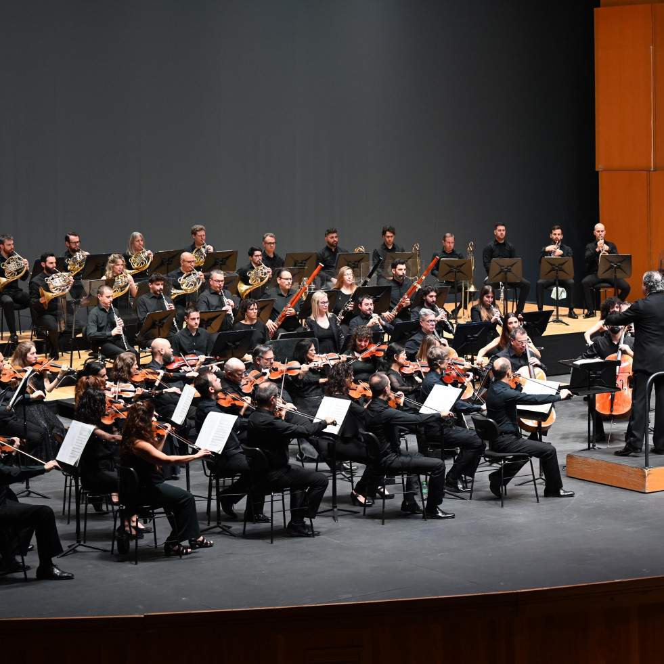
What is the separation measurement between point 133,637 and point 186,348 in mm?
12413

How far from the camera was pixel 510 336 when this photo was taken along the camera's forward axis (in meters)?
17.1

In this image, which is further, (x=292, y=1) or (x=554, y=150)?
(x=554, y=150)

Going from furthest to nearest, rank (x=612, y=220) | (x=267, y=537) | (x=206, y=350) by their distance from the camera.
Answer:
1. (x=612, y=220)
2. (x=206, y=350)
3. (x=267, y=537)

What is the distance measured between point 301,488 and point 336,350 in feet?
20.5

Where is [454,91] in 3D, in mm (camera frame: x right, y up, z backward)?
(1921, 3768, -30953)

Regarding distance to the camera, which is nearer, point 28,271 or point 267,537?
point 267,537

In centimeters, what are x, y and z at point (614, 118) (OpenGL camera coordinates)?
(428, 323, -2992)

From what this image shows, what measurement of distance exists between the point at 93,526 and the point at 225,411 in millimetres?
1490

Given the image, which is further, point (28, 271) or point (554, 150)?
point (554, 150)

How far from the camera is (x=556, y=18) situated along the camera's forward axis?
32.1 m

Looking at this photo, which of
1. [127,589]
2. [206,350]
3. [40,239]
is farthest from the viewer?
[40,239]

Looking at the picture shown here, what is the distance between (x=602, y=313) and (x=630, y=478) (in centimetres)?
339

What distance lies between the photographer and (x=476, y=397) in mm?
16437

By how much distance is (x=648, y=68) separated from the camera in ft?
96.1

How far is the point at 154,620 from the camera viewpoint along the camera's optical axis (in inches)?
230

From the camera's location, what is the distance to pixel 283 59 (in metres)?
27.7

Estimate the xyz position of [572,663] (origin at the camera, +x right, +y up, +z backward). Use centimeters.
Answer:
(75, -103, -611)

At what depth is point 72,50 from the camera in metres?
24.5

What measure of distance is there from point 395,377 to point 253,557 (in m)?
3.92

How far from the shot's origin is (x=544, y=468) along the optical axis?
14641 millimetres

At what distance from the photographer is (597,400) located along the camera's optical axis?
1748cm

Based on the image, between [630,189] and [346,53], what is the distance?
4836 mm
